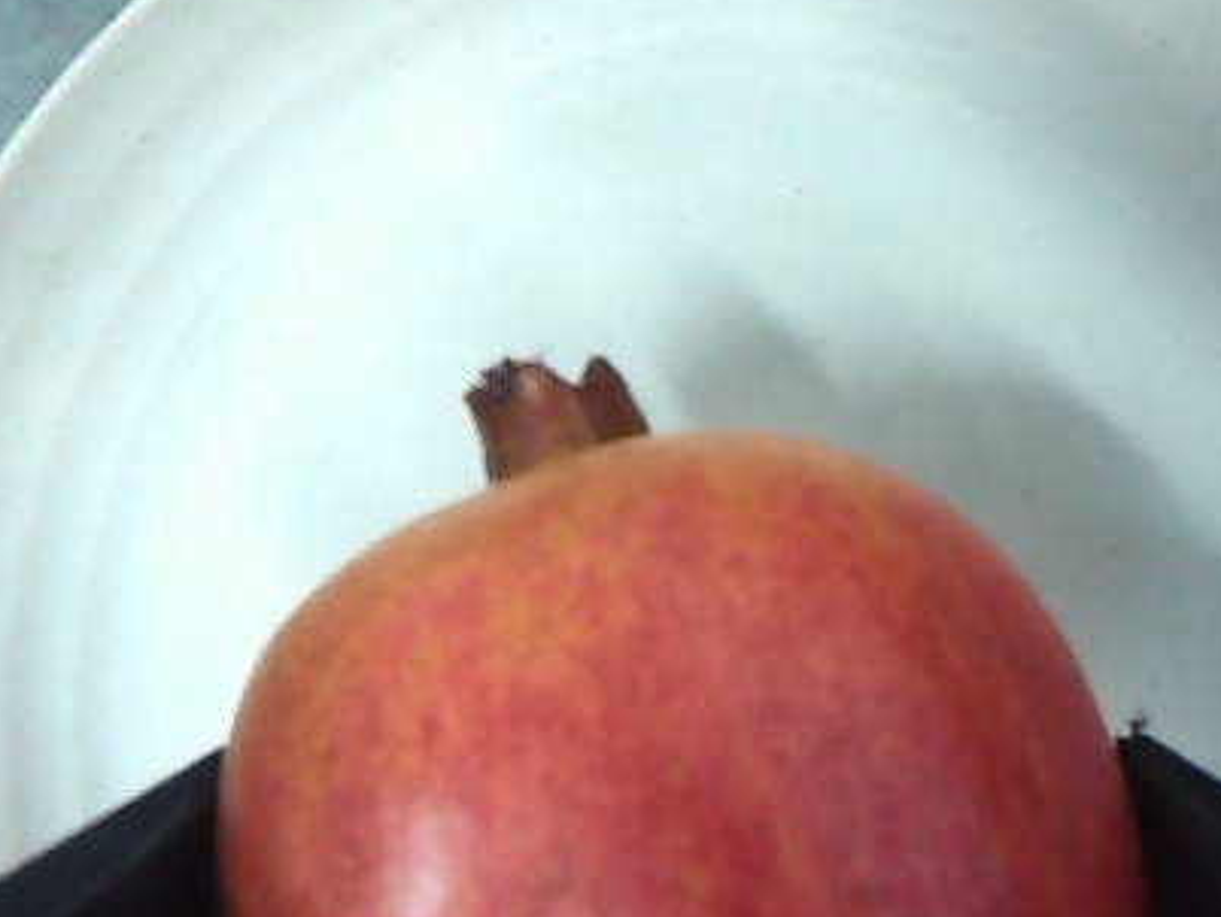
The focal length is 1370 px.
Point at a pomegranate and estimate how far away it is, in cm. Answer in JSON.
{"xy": [678, 830], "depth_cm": 8.5}
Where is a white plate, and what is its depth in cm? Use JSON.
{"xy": [943, 129], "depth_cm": 16.0}
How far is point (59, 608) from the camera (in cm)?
18.2
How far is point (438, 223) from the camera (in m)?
0.176
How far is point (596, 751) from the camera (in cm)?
8.7
